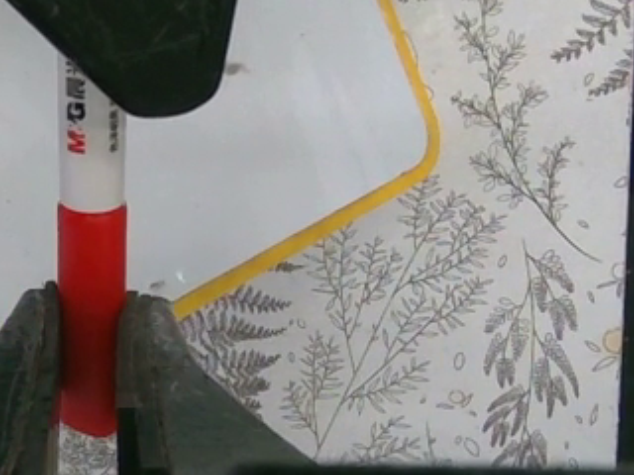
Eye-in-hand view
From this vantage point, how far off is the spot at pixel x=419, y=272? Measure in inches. 15.2 in
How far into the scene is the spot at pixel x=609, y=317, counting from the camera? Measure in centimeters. 38.3 cm
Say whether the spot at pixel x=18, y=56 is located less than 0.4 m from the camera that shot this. yes
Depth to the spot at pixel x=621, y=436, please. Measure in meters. 0.393 m
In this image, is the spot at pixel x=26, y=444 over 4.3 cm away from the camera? yes
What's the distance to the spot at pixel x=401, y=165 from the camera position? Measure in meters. 0.334 m
